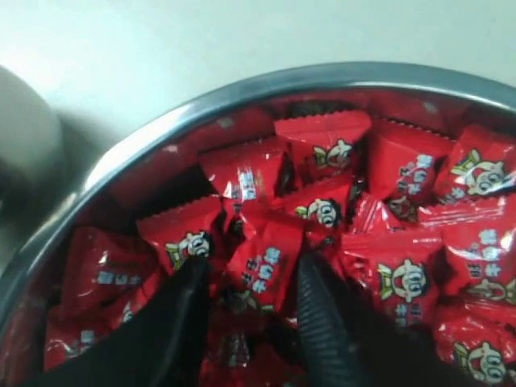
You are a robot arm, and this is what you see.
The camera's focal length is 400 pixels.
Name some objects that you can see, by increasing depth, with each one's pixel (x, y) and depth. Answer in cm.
- red candy packet: [478, 237], 11.7 cm
- red candy packet: [485, 350], 11.9 cm
- red candy packet: [397, 268], 12.0 cm
- red candy packet: [481, 163], 12.0 cm
- red candy packet: [322, 145], 12.1 cm
- red candy packet: [264, 264], 12.3 cm
- red candy packet: [101, 266], 12.6 cm
- metal bowl: [153, 169], 12.7 cm
- red candy packet: [65, 339], 12.8 cm
- red candy packet: [402, 160], 12.8 cm
- red candy packet: [324, 202], 12.8 cm
- red candy packet: [372, 215], 12.9 cm
- red candy packet: [125, 308], 13.1 cm
- red candy packet: [259, 169], 13.2 cm
- red candy packet: [177, 235], 13.4 cm

